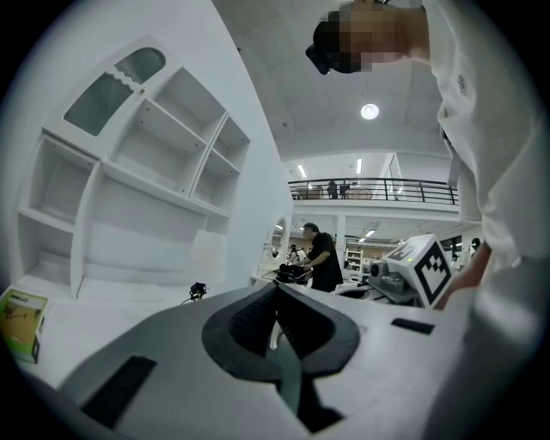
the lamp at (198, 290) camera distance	16.3 inches.
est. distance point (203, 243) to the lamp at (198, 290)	7.5 inches.
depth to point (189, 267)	15.0 inches.
